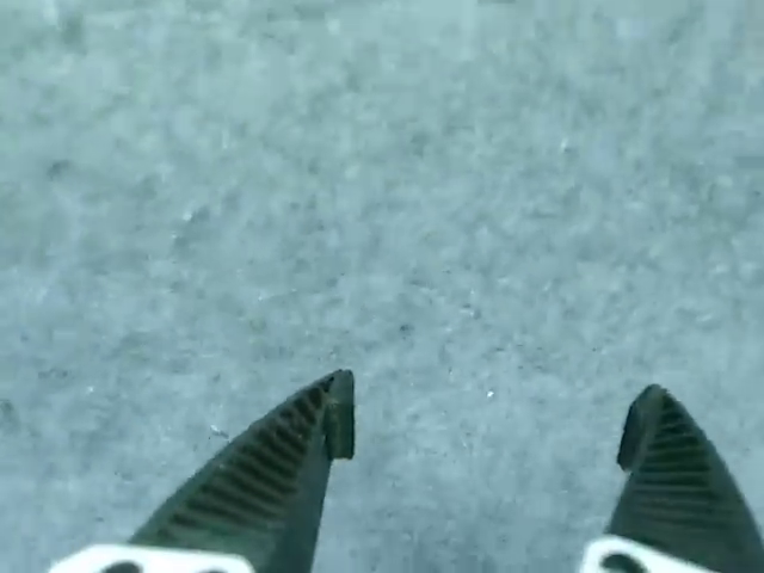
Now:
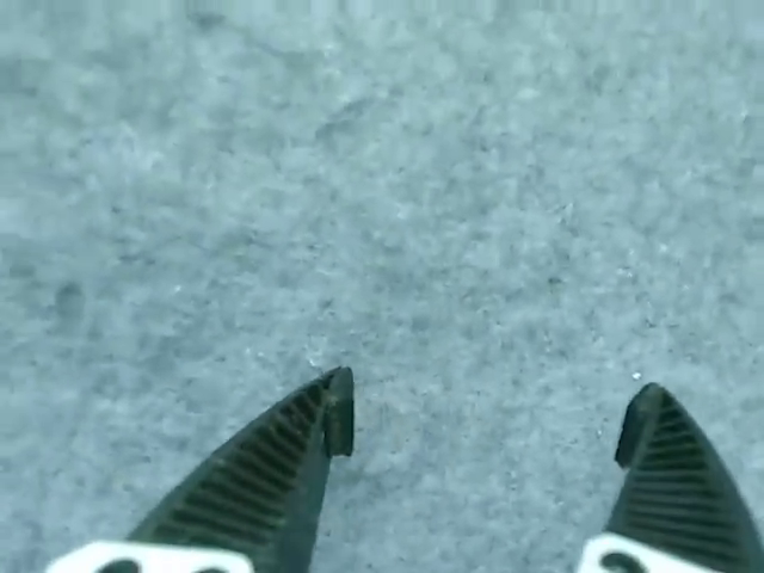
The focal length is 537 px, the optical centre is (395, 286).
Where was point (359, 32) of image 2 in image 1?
[190, 147]
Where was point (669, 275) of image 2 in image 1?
[510, 305]
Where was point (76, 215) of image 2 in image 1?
out of view
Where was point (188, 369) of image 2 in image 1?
[114, 449]
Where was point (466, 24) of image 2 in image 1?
[285, 118]
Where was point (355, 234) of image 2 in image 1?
[225, 321]
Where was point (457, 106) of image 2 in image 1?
[292, 194]
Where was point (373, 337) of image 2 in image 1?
[258, 400]
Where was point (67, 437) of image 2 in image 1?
[40, 510]
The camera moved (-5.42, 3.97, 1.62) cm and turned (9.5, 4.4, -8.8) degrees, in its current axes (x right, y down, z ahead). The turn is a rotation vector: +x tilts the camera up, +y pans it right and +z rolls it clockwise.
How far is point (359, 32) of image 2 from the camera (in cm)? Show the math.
In image 1: (190, 147)
Lens distortion: small
Corrected for the turn = (190, 147) rotated by (-9.5, -4.4, 8.8) degrees = (166, 203)
Shift in x = 166 - 359 = -193 px
Pixels from centre = 166 - 395 = -229 px
Depth = (focal length · move right - pixels from centre · move ahead) / shift = (537 · (-5.42) - (-229) · 1.62) / (-193) = (-2910.54 - (-370.98)) / (-193) = -2539.56 / (-193) = 13.2 cm
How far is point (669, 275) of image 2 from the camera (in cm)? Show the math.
In image 1: (510, 305)
Lens distortion: small
Corrected for the turn = (510, 305) rotated by (-9.5, -4.4, 8.8) degrees = (458, 409)
Shift in x = 458 - 669 = -211 px
Pixels from centre = 458 - 395 = 63 px
Depth = (focal length · move right - pixels from centre · move ahead) / shift = (537 · (-5.42) - 63 · 1.62) / (-211) = (-2910.54 - 102.06) / (-211) = -3012.6 / (-211) = 14.3 cm
